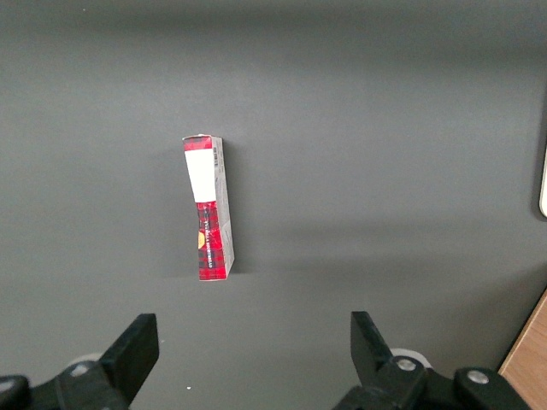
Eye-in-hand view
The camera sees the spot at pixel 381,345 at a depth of 0.110 metres.
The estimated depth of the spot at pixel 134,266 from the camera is 0.556 metres.
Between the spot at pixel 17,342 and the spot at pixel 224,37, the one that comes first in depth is the spot at pixel 224,37.
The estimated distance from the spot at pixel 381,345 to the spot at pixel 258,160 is 0.432 metres.
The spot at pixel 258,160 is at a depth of 0.519 metres.
